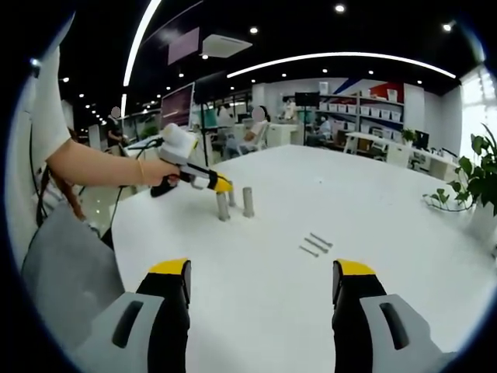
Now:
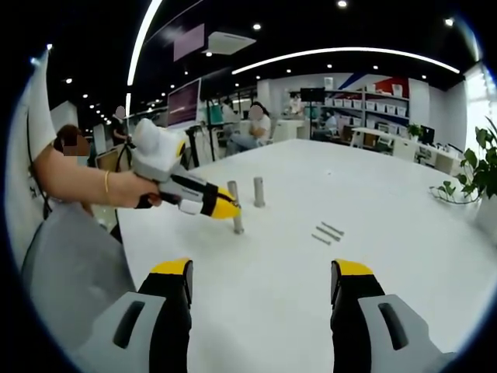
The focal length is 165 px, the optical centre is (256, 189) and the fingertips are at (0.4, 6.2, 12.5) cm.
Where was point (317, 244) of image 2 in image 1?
[305, 256]
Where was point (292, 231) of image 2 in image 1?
[280, 242]
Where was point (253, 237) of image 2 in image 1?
[243, 245]
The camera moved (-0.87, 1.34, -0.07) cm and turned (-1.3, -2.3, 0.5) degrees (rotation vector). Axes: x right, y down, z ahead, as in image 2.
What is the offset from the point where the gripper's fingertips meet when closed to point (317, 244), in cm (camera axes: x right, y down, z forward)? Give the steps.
In image 1: (305, 256)
Lens distortion: small
Corrected for the turn = (305, 256) rotated by (1.3, 2.3, -0.5) degrees = (312, 252)
Parallax in y = 252 − 244 = 8 px, too small to triangulate
Depth by eye ≈ 25.0 cm
Right of the camera ≈ 10.2 cm
Down from the camera ≈ 9.2 cm
From the fingertips = (right, down, depth) − fingertips = (10.2, 9.2, 25.0) − (0.4, 6.2, 12.5) = (9.8, 3.0, 12.5) cm
If I closed now, would that point be between the fingertips? no
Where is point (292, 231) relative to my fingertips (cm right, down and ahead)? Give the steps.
In image 1: (280, 242)
Lens distortion: small
Corrected for the turn = (280, 242) rotated by (1.3, 2.3, -0.5) degrees = (287, 238)
Parallax in y = 238 − 231 = 7 px, too small to triangulate
Depth by eye ≈ 28.7 cm
Right of the camera ≈ 6.5 cm
Down from the camera ≈ 7.6 cm
From the fingertips = (right, down, depth) − fingertips = (6.5, 7.6, 28.7) − (0.4, 6.2, 12.5) = (6.1, 1.4, 16.2) cm
If I closed now, would that point be between the fingertips? no
